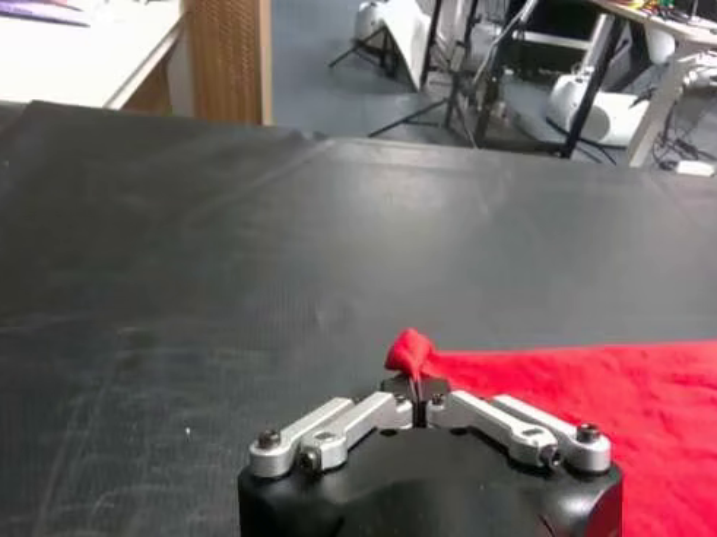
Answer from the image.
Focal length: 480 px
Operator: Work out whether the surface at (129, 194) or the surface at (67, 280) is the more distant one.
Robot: The surface at (129, 194).
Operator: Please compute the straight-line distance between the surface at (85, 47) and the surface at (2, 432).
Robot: 0.490 metres.
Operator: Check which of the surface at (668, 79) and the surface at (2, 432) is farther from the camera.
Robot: The surface at (668, 79).
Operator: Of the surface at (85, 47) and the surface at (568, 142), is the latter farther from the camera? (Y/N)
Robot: Y.
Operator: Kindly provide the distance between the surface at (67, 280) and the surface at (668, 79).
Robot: 1.743 metres.
